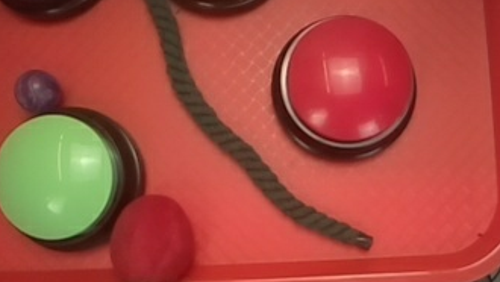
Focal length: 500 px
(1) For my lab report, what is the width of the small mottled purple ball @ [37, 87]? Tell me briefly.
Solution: The real-world width of the small mottled purple ball @ [37, 87] is close to 2.5 cm.
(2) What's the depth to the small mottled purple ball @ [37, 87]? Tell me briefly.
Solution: The estimated depth of the small mottled purple ball @ [37, 87] from the camera is 28.3 cm.
